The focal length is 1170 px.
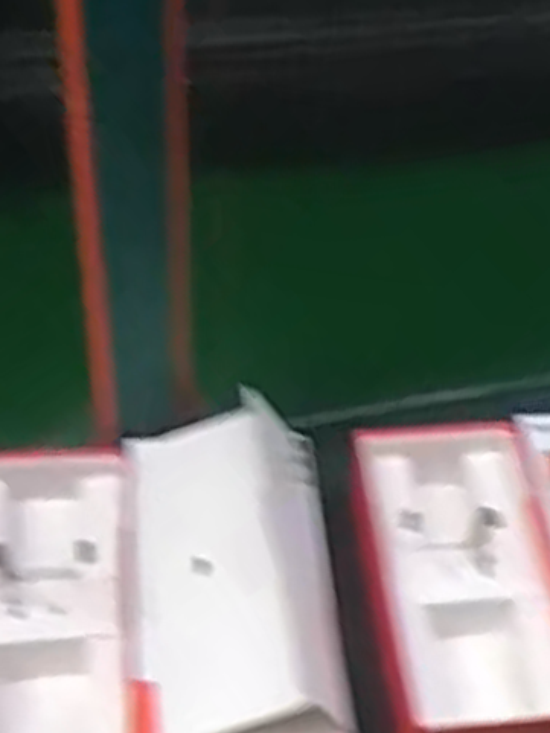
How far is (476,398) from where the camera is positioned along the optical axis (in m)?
0.750

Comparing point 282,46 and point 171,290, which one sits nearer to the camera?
point 171,290

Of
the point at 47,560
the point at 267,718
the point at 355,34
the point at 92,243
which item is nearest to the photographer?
the point at 267,718

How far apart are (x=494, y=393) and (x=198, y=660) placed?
32.6cm

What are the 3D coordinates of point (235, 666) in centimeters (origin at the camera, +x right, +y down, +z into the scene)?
(-1.7, 12.7, 48.9)

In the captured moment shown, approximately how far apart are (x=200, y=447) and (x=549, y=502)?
184mm

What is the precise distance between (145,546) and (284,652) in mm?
113

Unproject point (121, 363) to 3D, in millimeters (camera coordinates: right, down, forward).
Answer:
(-75, -1, 589)

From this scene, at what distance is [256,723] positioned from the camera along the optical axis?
0.474 m

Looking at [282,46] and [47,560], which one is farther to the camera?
[282,46]

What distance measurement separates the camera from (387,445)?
63.3cm

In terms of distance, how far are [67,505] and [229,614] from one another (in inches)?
5.85

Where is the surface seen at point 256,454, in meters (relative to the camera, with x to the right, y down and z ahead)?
(-0.009, 0.043, 0.560)

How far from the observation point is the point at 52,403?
124.7cm

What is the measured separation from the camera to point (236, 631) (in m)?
0.496

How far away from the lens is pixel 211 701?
48.7 centimetres

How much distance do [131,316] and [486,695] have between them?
26.5 centimetres

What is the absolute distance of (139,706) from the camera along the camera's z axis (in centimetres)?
50.5

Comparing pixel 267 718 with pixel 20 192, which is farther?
pixel 20 192

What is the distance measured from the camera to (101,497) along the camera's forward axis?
2.043ft

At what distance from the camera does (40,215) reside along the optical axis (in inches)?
43.70

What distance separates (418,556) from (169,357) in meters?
0.164

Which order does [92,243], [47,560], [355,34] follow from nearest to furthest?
[92,243] < [47,560] < [355,34]
